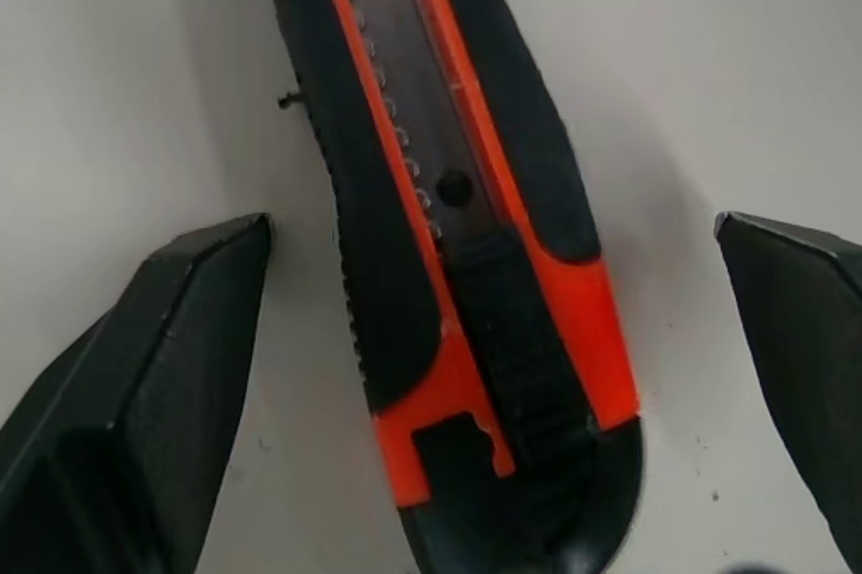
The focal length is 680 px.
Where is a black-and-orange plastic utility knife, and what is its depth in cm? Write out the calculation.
Location: (438, 218)
Endpoints: (336, 207), (573, 149)
Size in the image = sqrt((573 - 336)^2 + (207 - 149)^2) = 244 px
Real size: about 3.4 cm
Distance from the camera = focal length * real size / size in the image = 680 * 3.4 / 244 = 9.5 cm
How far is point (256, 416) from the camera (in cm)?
9.5
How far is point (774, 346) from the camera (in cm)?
8.7
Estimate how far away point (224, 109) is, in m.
0.103
